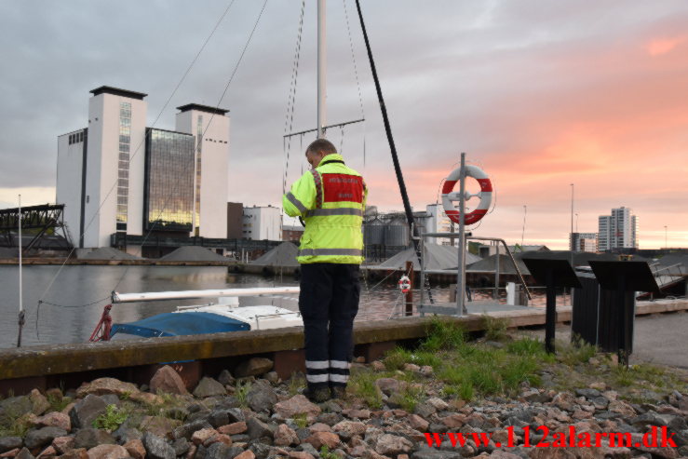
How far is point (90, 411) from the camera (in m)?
4.227
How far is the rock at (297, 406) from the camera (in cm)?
469.9
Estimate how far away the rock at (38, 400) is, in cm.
444.5
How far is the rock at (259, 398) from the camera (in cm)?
484.8
